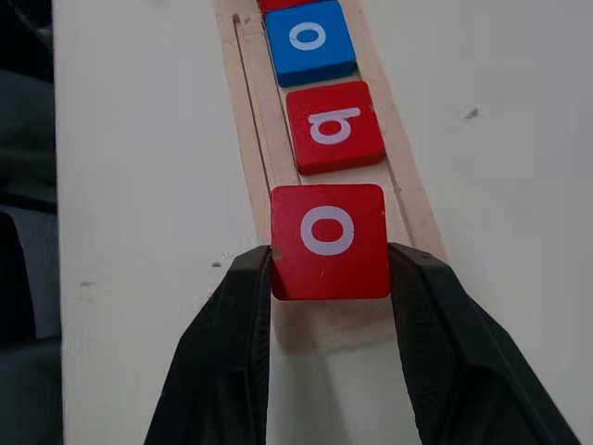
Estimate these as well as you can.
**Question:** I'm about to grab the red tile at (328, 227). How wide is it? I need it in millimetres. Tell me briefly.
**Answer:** Looks like 30 mm.

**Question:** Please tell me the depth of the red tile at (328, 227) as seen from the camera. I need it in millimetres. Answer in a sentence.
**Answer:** That's 98 mm.

